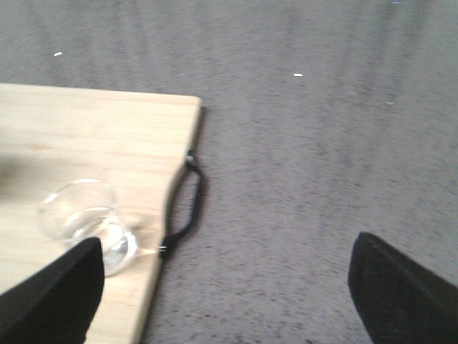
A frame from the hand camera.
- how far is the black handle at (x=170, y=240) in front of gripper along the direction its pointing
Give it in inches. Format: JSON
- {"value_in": 5.7}
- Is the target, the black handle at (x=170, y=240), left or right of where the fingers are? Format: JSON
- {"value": "left"}
